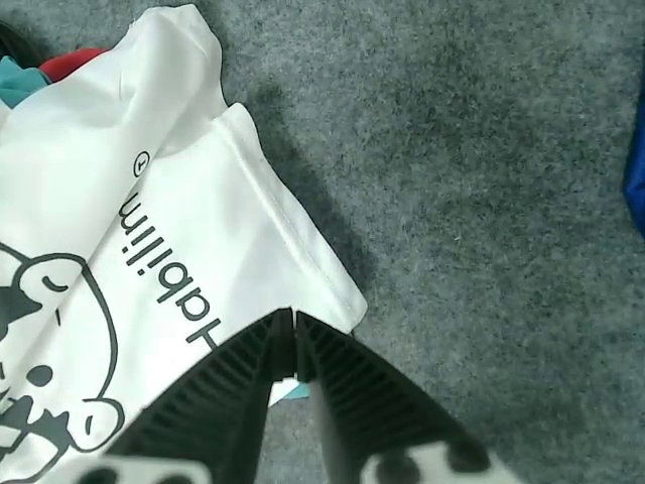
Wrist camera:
The surface at (405,296) to the surface at (456,121), how far? [centimetres]
=> 10
Which lies at the greater depth: the surface at (250,211) or the surface at (319,171)?
=> surface at (319,171)
Please report the distance between the lens and the white shirt at (152,202). [centimetres]
=> 20
Depth reading at the surface at (405,296)? [centimetres]
=> 26
